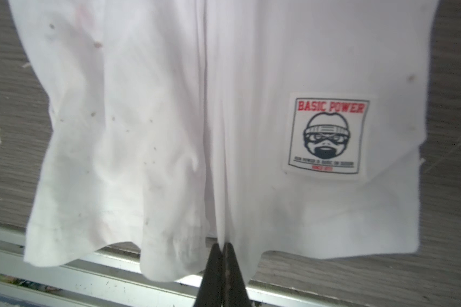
**Question:** If the small square face label seen at (326,125) were slid sideways to the farther side edge of the photo, which edge would it reach, left or right?
A. left
B. right
**Answer:** A.

**Question:** Which half of the frame is the worse place to drop a tool that must not touch the small square face label seen at (326,125), left or right?
A. right
B. left
**Answer:** A.

